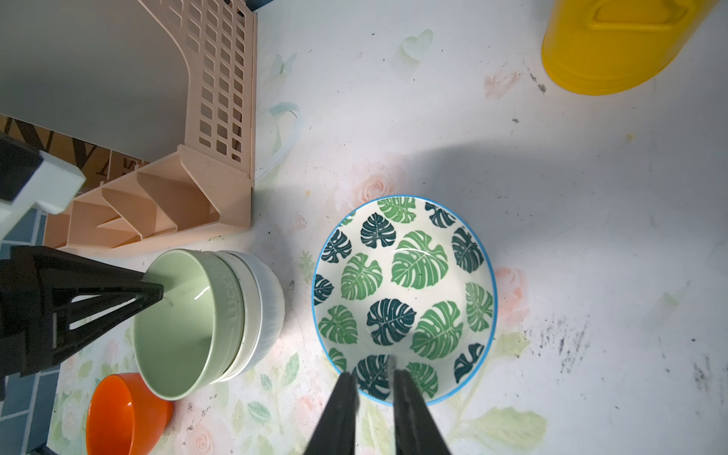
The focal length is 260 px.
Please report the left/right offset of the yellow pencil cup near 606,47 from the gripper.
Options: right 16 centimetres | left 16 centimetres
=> right 16 centimetres
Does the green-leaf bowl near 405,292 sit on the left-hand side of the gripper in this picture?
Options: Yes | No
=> No
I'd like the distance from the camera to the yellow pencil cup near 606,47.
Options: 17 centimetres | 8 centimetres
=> 17 centimetres
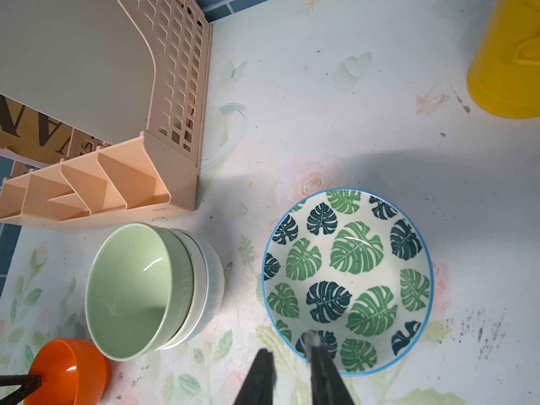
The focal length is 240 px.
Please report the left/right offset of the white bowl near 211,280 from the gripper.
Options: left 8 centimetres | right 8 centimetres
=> left 8 centimetres
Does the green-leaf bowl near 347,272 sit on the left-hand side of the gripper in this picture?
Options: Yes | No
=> No
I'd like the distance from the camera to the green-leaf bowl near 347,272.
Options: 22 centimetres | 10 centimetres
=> 22 centimetres
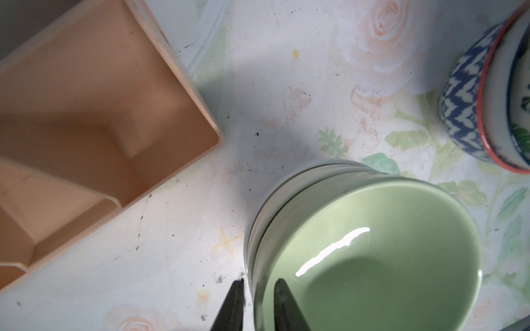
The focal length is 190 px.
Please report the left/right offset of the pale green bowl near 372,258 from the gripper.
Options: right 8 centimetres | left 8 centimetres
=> right 8 centimetres
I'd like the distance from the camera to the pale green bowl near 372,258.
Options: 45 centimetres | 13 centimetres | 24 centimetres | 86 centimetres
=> 13 centimetres
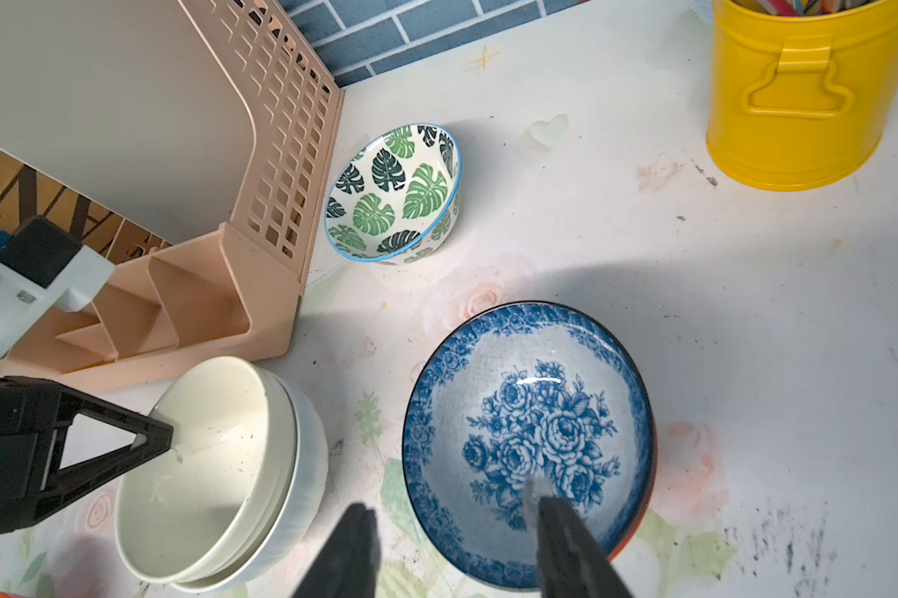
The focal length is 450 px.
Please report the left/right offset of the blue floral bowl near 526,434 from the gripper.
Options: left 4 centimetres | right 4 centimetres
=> right 4 centimetres
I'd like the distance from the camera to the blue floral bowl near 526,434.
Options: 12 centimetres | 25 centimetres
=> 25 centimetres
